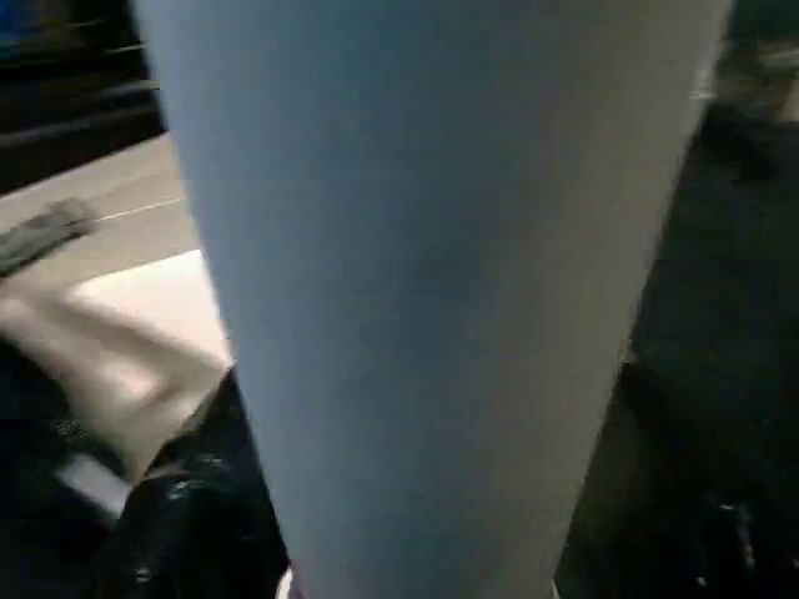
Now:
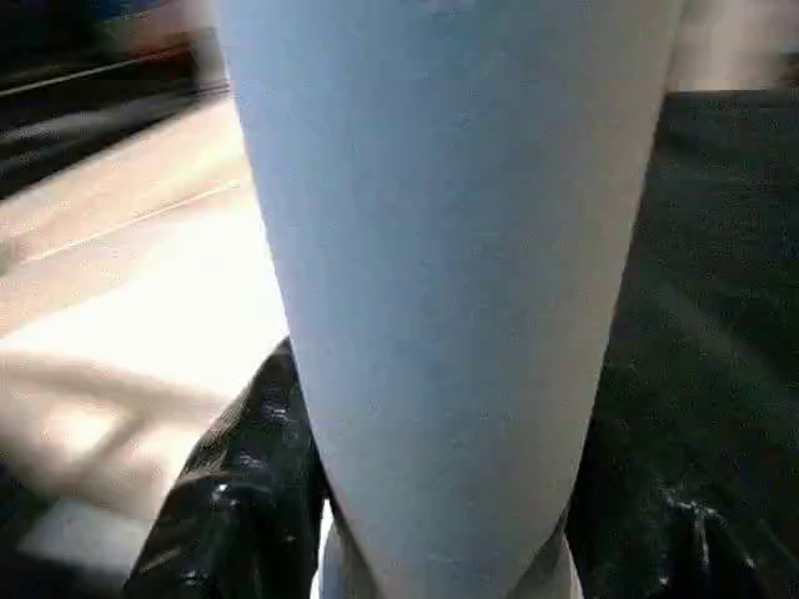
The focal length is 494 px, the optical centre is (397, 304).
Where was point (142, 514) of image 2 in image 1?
hidden
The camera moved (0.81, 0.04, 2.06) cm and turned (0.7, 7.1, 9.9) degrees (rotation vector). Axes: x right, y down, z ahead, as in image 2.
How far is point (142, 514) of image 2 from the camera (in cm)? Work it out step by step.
Same point in image 1: hidden, so can't triangulate
Estimated depth ≈ 15.1 cm
